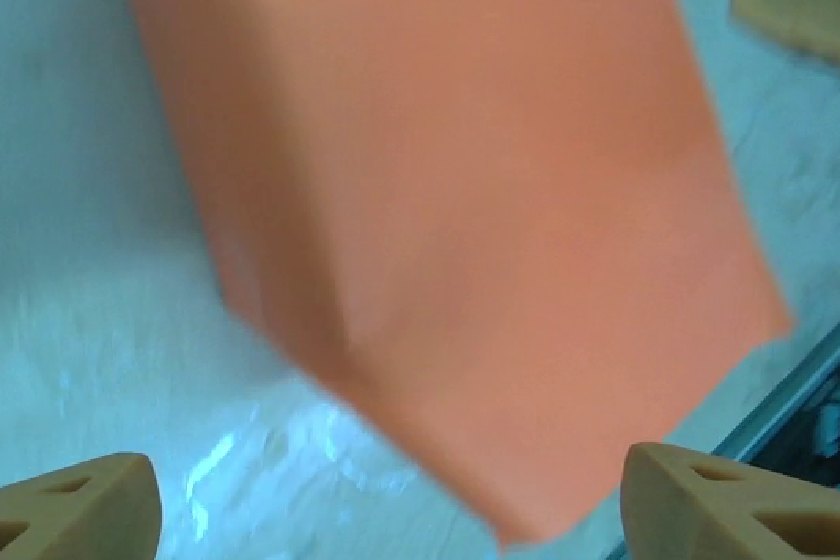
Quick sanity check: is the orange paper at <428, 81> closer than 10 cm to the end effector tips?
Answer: Yes.
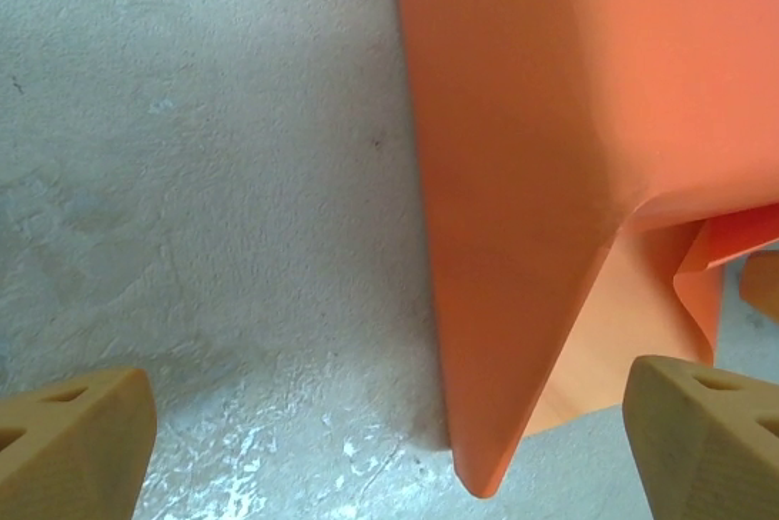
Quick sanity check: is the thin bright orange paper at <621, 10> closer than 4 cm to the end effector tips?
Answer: No.
